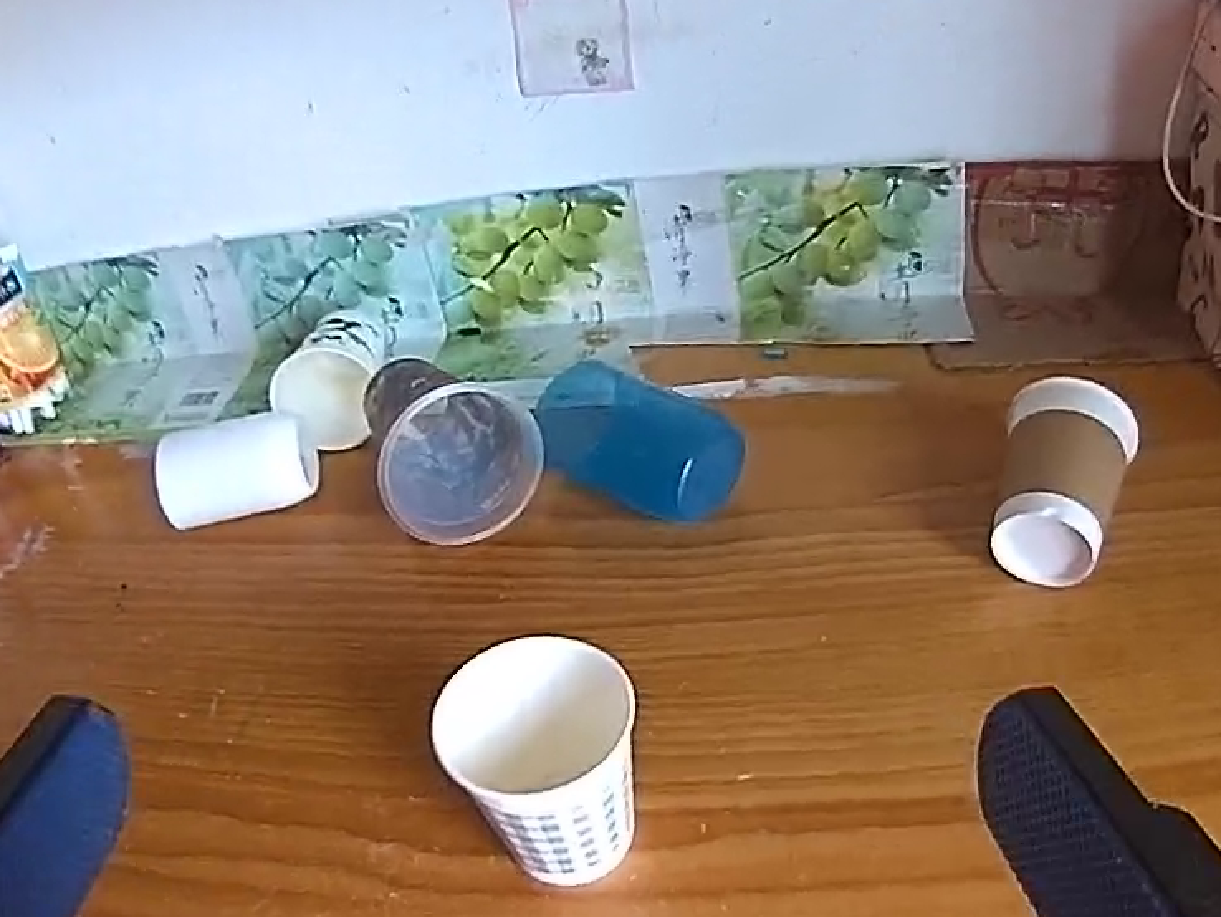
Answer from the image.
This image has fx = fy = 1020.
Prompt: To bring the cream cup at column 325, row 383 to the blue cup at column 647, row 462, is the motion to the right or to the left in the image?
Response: right

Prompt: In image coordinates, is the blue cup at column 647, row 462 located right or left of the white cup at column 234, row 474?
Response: right

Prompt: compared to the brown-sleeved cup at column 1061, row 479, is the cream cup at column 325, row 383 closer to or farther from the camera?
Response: farther

